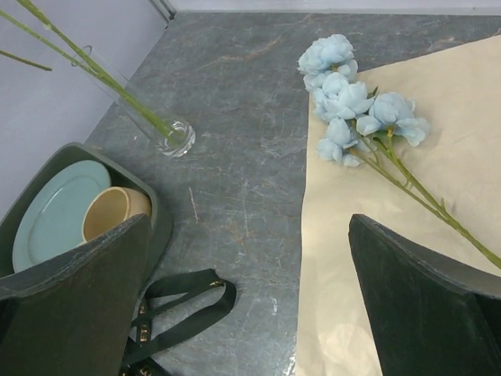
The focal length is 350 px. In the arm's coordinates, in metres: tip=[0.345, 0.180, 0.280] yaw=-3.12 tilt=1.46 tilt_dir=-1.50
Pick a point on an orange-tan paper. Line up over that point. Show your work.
Orange-tan paper: at (478, 91)
Where the gripper would land: (367, 325)
Gap right in the image ≈ 0.174 m
Gap up in the image ≈ 0.240 m
Image right, in the arm's axes = (cos(yaw), sin(yaw)) = (cos(-3.12), sin(-3.12)) = (-1.000, -0.022)
Image up, in the arm's axes = (-sin(yaw), cos(yaw)) = (0.022, -1.000)
Move = gap right · image right + gap up · image up = 0.174 · (-1.000, -0.022) + 0.240 · (0.022, -1.000) = (-0.169, -0.244) m
Goal = tip + move = (0.345, 0.180) + (-0.169, -0.244) = (0.176, -0.064) m
Length of the move = √((-0.169)² + (-0.244)²) = 0.297 m
Lined up already (within 0.02 m)? 0.297 ≥ 0.02, so no
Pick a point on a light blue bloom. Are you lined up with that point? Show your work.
Light blue bloom: at (392, 110)
Where the gripper would land: (367, 325)
Gap right in the image ≈ 0.076 m
Gap up in the image ≈ 0.196 m
Image right, in the arm's axes = (cos(yaw), sin(yaw)) = (cos(-3.12), sin(-3.12)) = (-1.000, -0.022)
Image up, in the arm's axes = (-sin(yaw), cos(yaw)) = (0.022, -1.000)
Move = gap right · image right + gap up · image up = 0.076 · (-1.000, -0.022) + 0.196 · (0.022, -1.000) = (-0.072, -0.198) m
Goal = tip + move = (0.345, 0.180) + (-0.072, -0.198) = (0.273, -0.018) m
Length of the move = √((-0.072)² + (-0.198)²) = 0.211 m
Lined up (within 0.02 m)? 0.211 ≥ 0.02, so no
